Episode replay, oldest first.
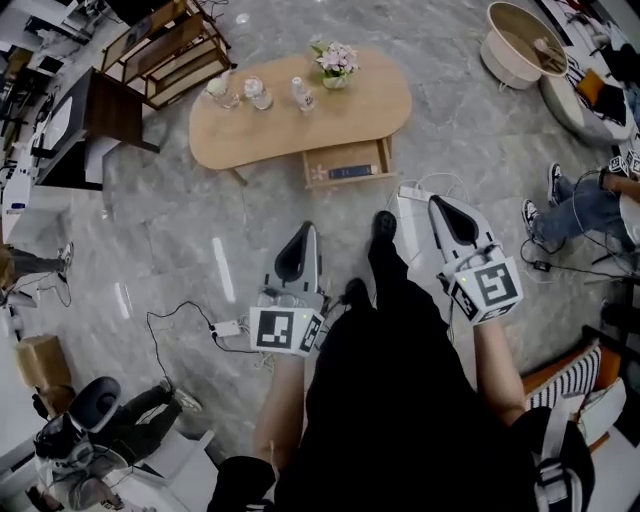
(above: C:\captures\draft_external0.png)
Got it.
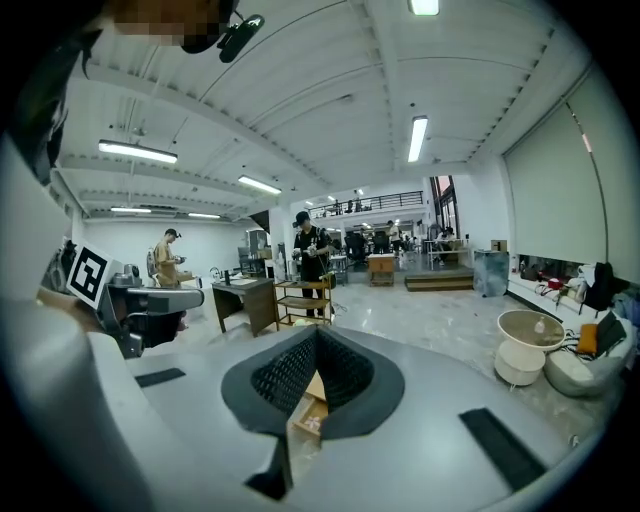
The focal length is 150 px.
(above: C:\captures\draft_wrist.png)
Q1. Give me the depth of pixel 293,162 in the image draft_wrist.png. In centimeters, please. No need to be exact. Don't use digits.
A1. two hundred sixty-three centimetres

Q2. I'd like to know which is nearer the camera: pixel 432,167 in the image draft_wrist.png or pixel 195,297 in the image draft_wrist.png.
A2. pixel 195,297 in the image draft_wrist.png

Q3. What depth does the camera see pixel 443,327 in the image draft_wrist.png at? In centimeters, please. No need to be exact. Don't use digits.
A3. one hundred forty-six centimetres

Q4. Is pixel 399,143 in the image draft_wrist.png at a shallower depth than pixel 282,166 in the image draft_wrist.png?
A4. yep

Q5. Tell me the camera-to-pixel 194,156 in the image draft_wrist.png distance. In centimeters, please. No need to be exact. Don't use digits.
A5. one hundred ninety-three centimetres

